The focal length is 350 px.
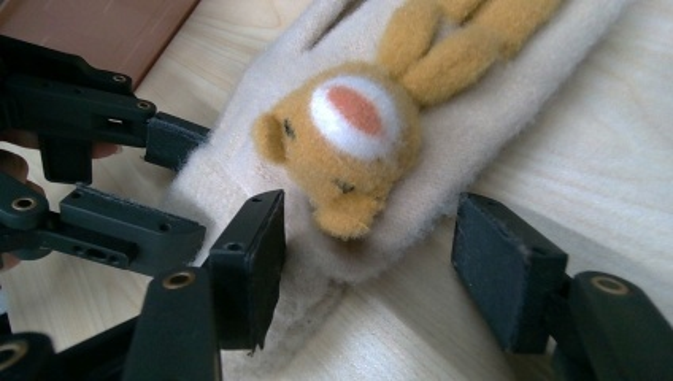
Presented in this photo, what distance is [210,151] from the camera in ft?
0.431

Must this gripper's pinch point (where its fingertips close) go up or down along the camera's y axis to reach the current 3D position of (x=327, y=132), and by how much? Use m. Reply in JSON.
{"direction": "up", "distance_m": 0.023}

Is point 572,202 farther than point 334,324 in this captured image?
No

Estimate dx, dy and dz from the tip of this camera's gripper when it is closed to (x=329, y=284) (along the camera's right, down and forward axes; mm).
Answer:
(-11, 23, 3)

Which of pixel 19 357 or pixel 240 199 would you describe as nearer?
pixel 19 357

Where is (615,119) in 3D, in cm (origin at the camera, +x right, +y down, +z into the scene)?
(8.2, -2.1, 10.0)

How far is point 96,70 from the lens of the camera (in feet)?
0.490

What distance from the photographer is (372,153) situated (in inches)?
3.38

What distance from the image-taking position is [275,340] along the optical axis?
12.0cm

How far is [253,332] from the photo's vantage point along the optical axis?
0.072m

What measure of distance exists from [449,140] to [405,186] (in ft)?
0.062

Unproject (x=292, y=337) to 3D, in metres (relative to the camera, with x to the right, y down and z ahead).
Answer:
(-0.015, 0.051, 0.121)

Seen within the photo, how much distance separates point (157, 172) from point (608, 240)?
20.4 centimetres

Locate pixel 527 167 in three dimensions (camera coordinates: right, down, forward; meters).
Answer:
(0.060, -0.008, 0.107)

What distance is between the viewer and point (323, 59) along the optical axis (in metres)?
0.115

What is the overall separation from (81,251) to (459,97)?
0.395ft

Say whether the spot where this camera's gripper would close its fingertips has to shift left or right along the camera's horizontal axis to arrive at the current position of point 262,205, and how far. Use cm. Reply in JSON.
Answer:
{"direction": "left", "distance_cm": 2.8}

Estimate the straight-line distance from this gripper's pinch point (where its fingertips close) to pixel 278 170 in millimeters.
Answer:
32

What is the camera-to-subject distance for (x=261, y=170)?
11.8 centimetres

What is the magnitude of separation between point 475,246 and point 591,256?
3.8cm

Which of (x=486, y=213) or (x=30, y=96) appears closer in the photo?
(x=486, y=213)

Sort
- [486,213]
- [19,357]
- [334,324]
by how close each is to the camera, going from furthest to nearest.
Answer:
[334,324]
[486,213]
[19,357]

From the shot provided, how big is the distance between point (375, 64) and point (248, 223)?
0.060m

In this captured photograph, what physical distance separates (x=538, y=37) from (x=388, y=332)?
101mm

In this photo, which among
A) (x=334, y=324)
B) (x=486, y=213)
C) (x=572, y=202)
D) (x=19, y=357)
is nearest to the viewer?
(x=19, y=357)

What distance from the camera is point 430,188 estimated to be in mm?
99

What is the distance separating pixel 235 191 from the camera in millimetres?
122
